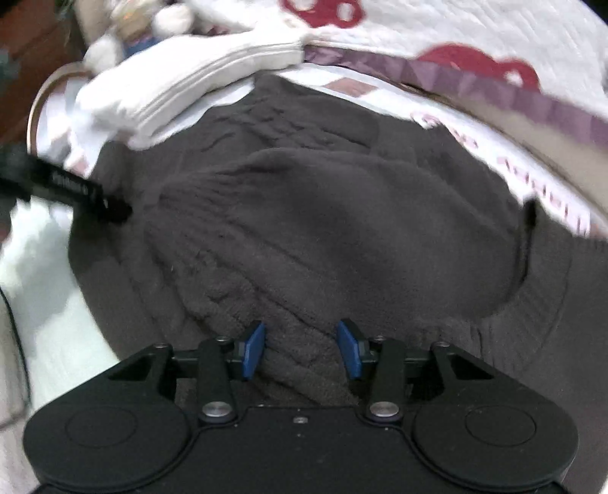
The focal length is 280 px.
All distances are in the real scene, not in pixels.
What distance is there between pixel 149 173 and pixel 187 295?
6.29 inches

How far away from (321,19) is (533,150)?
1.437 feet

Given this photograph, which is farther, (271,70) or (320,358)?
(271,70)

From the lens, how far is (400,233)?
0.555 feet

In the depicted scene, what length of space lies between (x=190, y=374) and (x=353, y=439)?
0.06 meters

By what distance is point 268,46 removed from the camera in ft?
1.23

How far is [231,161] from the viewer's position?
0.805 ft

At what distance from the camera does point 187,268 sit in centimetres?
18.4

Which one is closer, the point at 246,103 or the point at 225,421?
the point at 225,421

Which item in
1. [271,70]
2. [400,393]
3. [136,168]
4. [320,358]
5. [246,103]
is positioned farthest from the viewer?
[271,70]

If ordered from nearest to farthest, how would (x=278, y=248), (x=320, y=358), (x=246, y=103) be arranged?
(x=320, y=358) < (x=278, y=248) < (x=246, y=103)

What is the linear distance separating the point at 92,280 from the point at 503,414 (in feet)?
0.83

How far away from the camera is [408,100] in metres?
0.36

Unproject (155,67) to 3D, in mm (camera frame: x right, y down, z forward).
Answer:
(-228, -310, 326)

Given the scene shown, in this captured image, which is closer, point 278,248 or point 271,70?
point 278,248

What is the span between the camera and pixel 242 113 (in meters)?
0.29

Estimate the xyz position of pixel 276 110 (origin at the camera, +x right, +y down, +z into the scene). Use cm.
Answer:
(-2.7, -17.6, 29.3)

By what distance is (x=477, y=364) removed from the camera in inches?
2.81

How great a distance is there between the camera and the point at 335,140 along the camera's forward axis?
259 mm

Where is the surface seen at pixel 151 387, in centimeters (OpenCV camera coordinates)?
(-3.8, 3.2, 6.2)

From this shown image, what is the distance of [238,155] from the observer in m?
0.26

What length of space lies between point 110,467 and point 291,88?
0.40 meters

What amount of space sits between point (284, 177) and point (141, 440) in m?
0.20
